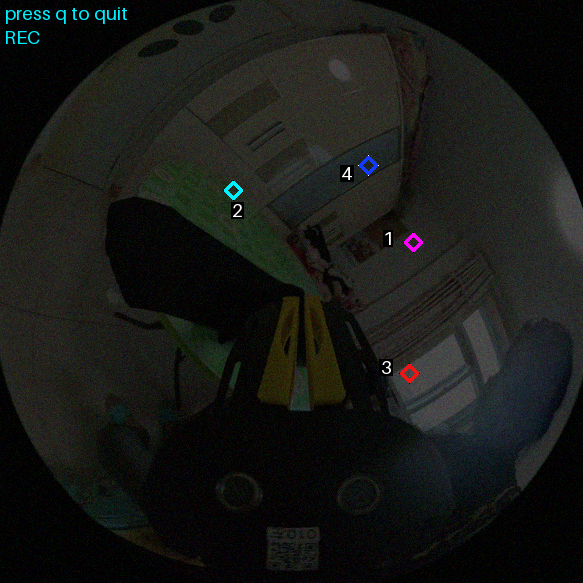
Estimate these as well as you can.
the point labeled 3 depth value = 2.52 m
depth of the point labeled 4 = 1.44 m
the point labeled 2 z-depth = 0.88 m
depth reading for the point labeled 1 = 2.49 m
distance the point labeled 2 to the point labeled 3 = 3.61 m
